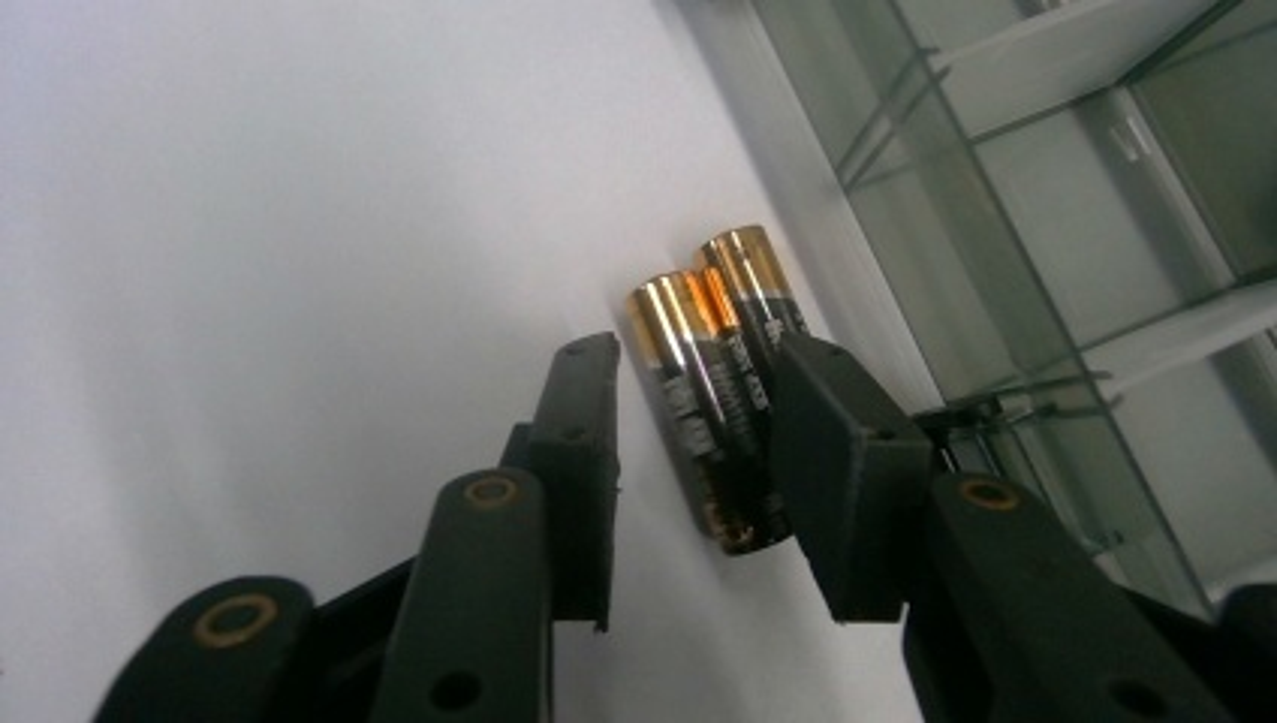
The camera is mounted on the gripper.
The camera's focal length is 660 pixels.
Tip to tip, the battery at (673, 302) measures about 47 mm.
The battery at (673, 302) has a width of 11 mm.
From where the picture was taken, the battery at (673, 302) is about 113 mm away.
